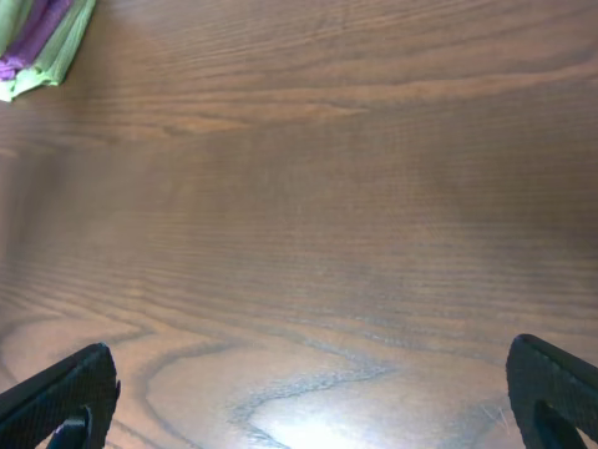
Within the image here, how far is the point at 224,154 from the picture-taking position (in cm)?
35.3

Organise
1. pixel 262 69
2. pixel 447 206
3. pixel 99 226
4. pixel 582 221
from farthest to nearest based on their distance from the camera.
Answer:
pixel 99 226 → pixel 262 69 → pixel 447 206 → pixel 582 221

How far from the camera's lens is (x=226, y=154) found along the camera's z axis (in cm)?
35.2

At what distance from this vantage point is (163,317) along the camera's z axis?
32.8cm

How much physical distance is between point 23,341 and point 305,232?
1.027 feet

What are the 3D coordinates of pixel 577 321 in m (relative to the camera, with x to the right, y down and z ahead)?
(0.146, 0.051, 0.210)

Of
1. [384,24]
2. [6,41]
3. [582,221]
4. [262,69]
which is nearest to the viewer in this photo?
[582,221]

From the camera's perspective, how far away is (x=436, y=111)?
27.9 cm

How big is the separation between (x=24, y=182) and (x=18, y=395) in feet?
1.66

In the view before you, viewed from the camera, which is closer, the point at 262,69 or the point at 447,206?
the point at 447,206

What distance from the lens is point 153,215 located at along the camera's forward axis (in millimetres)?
369

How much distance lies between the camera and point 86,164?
43.7cm

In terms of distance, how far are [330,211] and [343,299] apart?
6.4cm

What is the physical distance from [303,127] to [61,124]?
1.086 ft

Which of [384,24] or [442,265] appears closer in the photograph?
[442,265]

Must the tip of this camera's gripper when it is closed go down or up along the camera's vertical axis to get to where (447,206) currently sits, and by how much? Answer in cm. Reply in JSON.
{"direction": "up", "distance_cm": 4.6}

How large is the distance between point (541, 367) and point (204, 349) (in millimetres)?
260

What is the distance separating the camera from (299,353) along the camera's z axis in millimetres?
270

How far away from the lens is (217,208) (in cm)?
33.8

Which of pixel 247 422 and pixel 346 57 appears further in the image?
pixel 346 57

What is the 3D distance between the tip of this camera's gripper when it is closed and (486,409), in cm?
16.9

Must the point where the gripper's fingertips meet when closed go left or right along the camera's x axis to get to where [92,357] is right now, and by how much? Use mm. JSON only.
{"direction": "left", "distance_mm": 45}

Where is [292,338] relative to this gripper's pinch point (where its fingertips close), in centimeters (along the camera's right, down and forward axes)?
(-0.5, 4.3, 18.0)

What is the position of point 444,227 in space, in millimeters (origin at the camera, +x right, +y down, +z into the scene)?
(91, 2, 254)

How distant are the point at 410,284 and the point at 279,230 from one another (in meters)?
0.10

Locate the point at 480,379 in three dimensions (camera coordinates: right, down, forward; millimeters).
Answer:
(100, 85, 221)

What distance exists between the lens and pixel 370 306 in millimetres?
259
